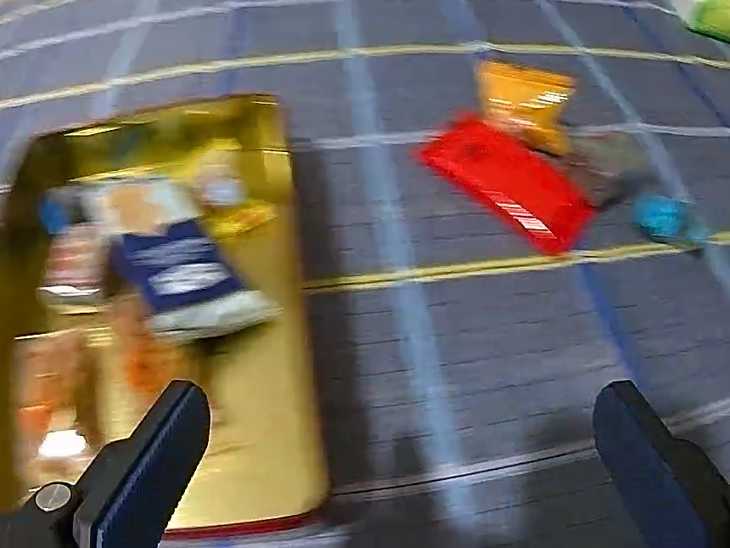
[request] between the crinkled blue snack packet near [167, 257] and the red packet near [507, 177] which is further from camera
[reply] The red packet
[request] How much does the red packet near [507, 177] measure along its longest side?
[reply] 0.108 m
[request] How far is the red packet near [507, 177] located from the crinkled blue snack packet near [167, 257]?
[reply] 0.201 m
